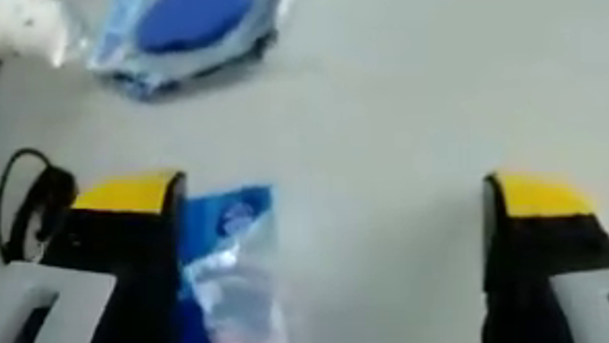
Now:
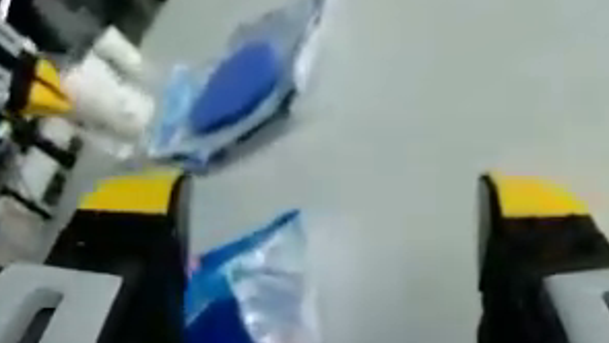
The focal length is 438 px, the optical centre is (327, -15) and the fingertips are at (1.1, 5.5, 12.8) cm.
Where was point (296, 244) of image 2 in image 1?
[268, 238]
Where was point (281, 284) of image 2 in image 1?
[251, 284]
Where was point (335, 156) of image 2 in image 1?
[310, 111]
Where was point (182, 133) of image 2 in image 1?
[128, 48]
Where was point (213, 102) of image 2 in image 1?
[168, 20]
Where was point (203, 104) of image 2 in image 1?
[155, 19]
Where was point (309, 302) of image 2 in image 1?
[279, 304]
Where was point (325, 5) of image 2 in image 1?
out of view
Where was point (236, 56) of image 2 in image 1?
out of view
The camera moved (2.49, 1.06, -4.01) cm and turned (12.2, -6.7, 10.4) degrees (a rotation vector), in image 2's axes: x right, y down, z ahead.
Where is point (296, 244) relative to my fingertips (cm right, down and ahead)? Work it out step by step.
Same point in image 1: (268, 238)
Lens distortion: large, but it has little effect on this depth
Corrected for the turn = (268, 238) rotated by (-12.2, 6.7, -10.4) degrees = (378, 384)
Parallax in y = 384 - 244 = 140 px
Pixels from centre = 384 - (-15) = 399 px
Depth = (focal length · move down - pixels from centre · move ahead) / parallax = (438 · 1.06 - 399 · (-4.01)) / 140 = (464.28 - (-1599.99)) / 140 = 2064.27 / 140 = 14.7 cm
Right of the camera ≈ -1.2 cm
Down from the camera ≈ 10.0 cm
From the fingertips = (right, down, depth) - fingertips = (-1.2, 10.0, 14.7) - (1.1, 5.5, 12.8) = (-2.3, 4.5, 1.9) cm
Between the fingers? no
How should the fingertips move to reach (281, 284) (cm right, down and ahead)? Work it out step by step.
Same point in image 1: (251, 284)
Lens distortion: large, but it has little effect on this depth
Corrected for the turn = (251, 284) rotated by (-12.2, 6.7, -10.4) degrees = (368, 450)
Parallax in y = 450 - 284 = 166 px
Pixels from centre = 450 - (-15) = 465 px
Depth = (focal length · move down - pixels from centre · move ahead) / parallax = (438 · 1.06 - 465 · (-4.01)) / 166 = (464.28 - (-1864.65)) / 166 = 2328.93 / 166 = 14.0 cm
Right of the camera ≈ -1.8 cm
Down from the camera ≈ 11.6 cm
From the fingertips = (right, down, depth) - fingertips = (-1.8, 11.6, 14.0) - (1.1, 5.5, 12.8) = (-2.9, 6.1, 1.2) cm
Between the fingers? no
